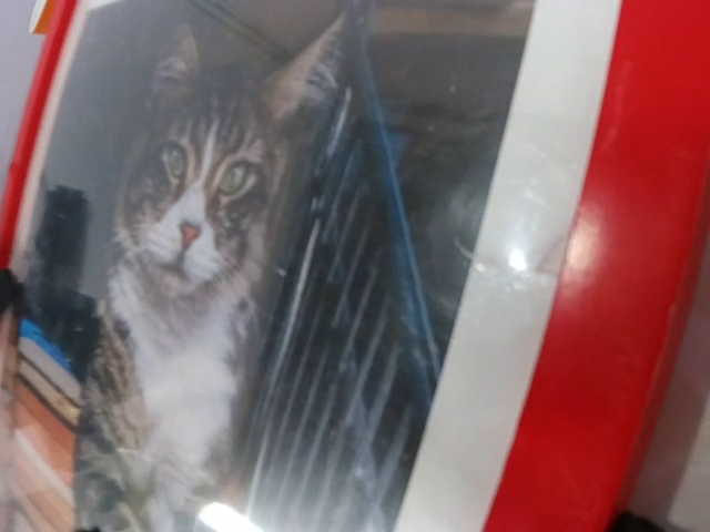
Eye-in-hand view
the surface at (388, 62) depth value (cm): 14.9
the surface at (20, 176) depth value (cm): 29.7
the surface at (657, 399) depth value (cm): 9.5
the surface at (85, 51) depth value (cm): 26.7
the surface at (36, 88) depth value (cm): 29.4
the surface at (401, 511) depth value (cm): 12.6
